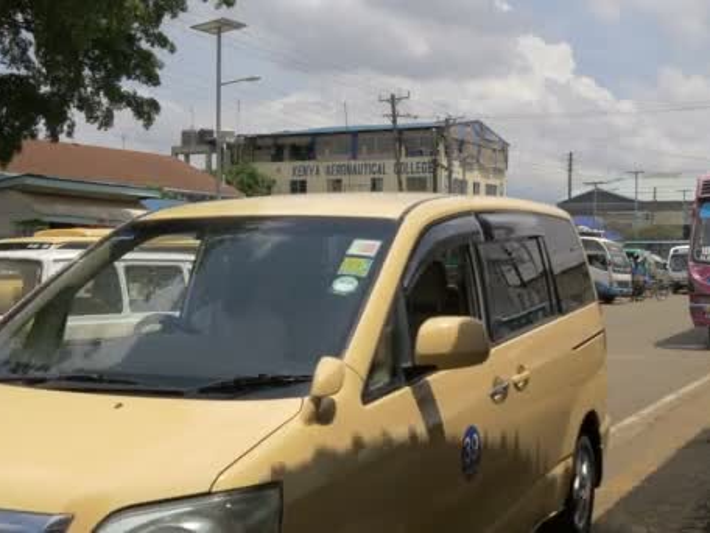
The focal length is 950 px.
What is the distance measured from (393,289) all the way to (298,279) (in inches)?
14.0

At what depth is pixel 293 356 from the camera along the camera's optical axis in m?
3.16

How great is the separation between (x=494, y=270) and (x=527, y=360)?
45 centimetres

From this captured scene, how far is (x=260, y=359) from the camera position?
125 inches

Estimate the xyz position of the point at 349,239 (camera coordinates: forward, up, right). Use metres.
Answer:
(3.64, 0.10, -0.02)

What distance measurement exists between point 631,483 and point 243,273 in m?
4.40

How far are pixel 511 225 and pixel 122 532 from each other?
2.95 meters

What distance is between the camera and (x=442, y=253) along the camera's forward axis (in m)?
3.95

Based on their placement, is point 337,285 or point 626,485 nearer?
point 337,285

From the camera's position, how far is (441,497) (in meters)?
3.43

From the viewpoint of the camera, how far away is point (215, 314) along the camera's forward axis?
138 inches

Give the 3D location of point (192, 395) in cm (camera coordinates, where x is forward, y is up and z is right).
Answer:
(296, -40, -50)

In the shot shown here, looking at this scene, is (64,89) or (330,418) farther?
(64,89)

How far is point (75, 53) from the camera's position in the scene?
1796 cm

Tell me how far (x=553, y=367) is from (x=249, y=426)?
7.88 ft

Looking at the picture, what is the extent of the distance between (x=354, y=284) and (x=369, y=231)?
36 cm

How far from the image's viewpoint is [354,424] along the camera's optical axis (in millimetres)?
2956

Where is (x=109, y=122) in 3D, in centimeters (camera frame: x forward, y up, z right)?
(2079, 313, -532)

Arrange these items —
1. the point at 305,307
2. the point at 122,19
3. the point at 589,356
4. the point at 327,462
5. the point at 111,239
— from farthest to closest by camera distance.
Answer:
1. the point at 122,19
2. the point at 589,356
3. the point at 111,239
4. the point at 305,307
5. the point at 327,462

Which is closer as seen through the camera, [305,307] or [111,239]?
[305,307]

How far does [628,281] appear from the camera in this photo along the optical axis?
34842 mm

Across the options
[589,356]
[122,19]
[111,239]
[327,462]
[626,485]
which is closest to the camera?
[327,462]

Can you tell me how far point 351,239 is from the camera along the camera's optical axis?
3637mm
